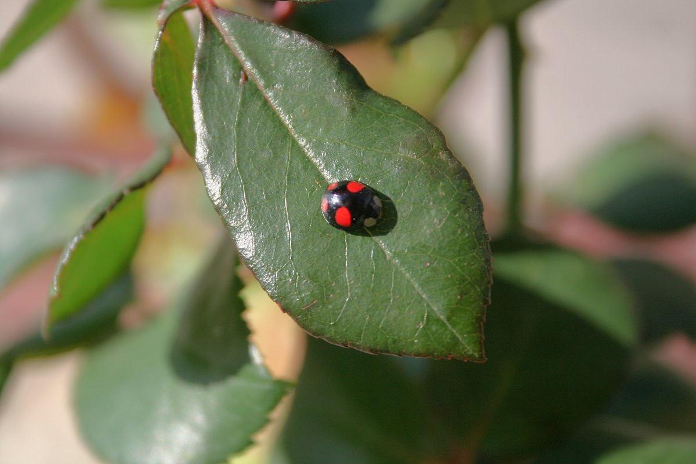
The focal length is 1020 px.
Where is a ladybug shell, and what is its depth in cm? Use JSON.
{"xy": [351, 205], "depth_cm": 10.1}
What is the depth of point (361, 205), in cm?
10.3
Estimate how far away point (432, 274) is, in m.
0.103
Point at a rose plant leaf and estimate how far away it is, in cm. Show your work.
Location: (319, 144)
Endpoints: (202, 27), (472, 358)
Apparent size = √((472 - 202)² + (358 - 27)²) = 427 px
True size ≈ 4.4 cm
Depth = focal length · true size / apparent size = 1020 · 4.4 / 427 = 10.5 cm
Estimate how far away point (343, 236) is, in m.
0.105
